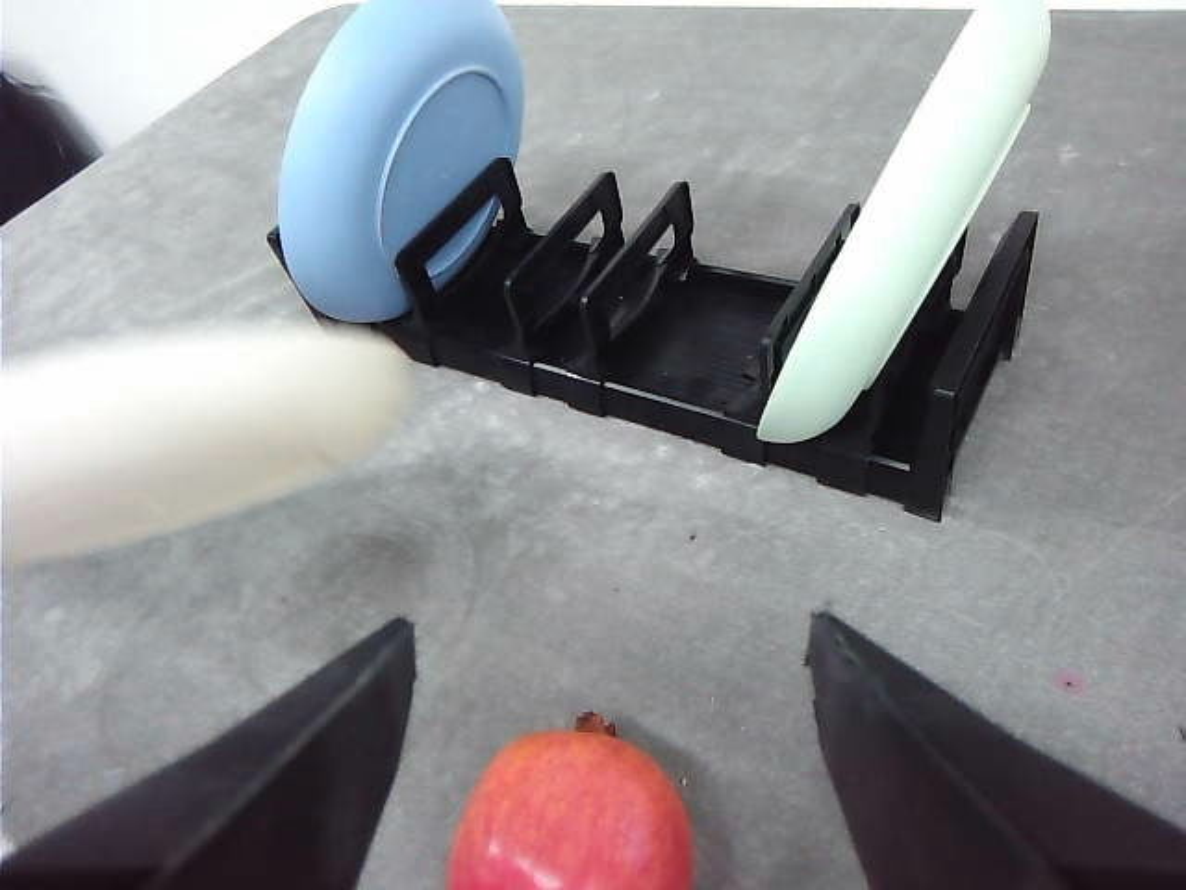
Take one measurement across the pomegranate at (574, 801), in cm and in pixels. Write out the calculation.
True size ≈ 6.7 cm
Opposite edges: (467, 801), (682, 801)
Apparent size = 682 - 467 = 215 px
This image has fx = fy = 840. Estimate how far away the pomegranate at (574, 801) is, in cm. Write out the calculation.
Distance = focal length * true size / apparent size = 840 * 6.7 / 215 = 26.2 cm
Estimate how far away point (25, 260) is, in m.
0.715
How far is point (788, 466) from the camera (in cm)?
39.4
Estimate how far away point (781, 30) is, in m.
0.684
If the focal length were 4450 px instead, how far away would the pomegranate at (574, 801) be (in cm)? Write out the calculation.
Distance = focal length * true size / apparent size = 4450 * 6.7 / 215 = 138.7 cm
